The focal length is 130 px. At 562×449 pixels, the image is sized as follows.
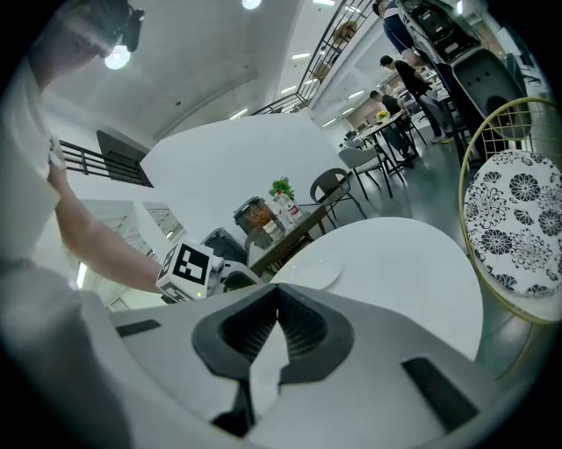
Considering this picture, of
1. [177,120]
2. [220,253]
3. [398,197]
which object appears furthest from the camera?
[177,120]

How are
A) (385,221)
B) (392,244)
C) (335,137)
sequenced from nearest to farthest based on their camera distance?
(392,244) < (385,221) < (335,137)

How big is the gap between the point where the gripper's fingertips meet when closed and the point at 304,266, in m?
0.312

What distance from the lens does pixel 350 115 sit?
5.049 meters

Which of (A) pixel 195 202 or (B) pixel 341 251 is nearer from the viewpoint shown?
(B) pixel 341 251

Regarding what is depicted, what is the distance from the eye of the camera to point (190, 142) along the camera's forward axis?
2.348 meters

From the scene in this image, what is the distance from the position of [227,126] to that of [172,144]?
1.356 meters

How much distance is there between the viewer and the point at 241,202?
102.26 inches

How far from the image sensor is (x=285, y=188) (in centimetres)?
106.1

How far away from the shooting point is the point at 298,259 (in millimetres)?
455

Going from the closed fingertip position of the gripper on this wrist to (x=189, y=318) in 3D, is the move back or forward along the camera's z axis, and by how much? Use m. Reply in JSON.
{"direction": "back", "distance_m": 0.060}

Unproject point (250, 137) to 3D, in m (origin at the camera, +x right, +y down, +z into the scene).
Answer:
(-0.662, -1.854, 2.581)

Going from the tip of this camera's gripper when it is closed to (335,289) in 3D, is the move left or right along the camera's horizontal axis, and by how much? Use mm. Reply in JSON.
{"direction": "right", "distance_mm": 118}

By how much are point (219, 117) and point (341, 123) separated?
588.3 centimetres

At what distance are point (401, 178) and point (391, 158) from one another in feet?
3.586

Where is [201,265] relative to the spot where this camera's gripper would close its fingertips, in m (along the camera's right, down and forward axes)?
(-0.116, 0.015, 0.076)

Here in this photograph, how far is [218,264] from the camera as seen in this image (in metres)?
0.208

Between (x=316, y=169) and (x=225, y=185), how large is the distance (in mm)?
2022

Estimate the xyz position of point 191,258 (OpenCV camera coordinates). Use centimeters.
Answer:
(-13.4, 5.5, 17.4)

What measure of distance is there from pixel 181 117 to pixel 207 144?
4.098 m

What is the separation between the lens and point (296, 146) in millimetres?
2764

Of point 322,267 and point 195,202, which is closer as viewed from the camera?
point 322,267

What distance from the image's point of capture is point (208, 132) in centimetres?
241.4

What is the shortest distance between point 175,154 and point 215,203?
60.31 inches

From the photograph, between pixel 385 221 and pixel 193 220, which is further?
pixel 193 220

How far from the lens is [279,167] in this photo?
8.874 ft

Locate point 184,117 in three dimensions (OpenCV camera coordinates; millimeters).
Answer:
(-4167, -4511, 4097)
